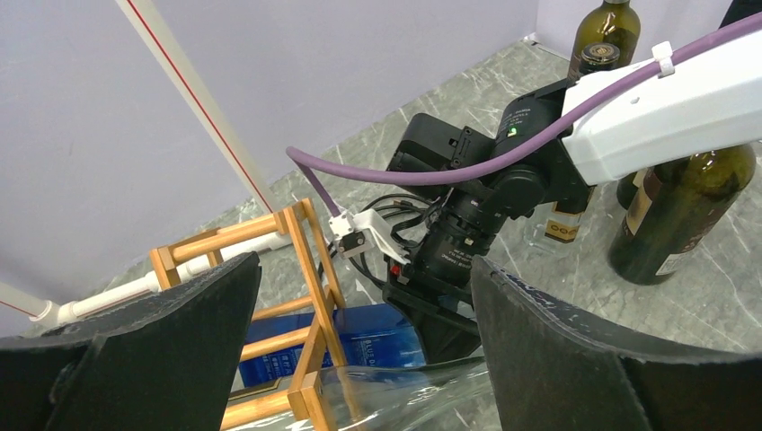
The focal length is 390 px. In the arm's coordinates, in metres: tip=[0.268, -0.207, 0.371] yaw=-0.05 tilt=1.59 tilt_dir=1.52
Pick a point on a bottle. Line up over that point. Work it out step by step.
Bottle: at (689, 192)
Where the gripper would land: below the image
Gap right in the image ≈ 0.258 m
Gap up in the image ≈ 0.159 m
Image right, in the arm's axes = (cos(yaw), sin(yaw)) = (cos(-0.05), sin(-0.05)) = (0.999, -0.050)
Image up, in the arm's axes = (-sin(yaw), cos(yaw)) = (0.050, 0.999)
Move = gap right × image right + gap up × image up = 0.258 × (0.999, -0.050) + 0.159 × (0.050, 0.999) = (0.266, 0.146) m
Goal = tip + move = (0.268, -0.207) + (0.266, 0.146) = (0.534, -0.061) m
Length of the move = √(0.266² + 0.146²) = 0.303 m
Already lined up (within 0.02 m)? 0.303 ≥ 0.02, so no
